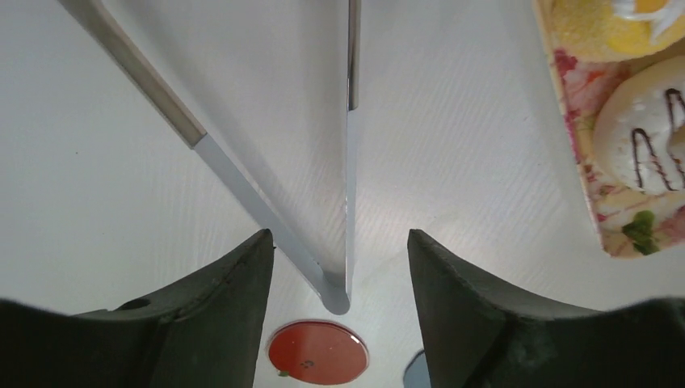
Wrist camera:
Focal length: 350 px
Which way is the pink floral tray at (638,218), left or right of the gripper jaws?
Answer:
The pink floral tray? right.
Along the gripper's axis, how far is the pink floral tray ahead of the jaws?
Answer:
Approx. 0.049 m.
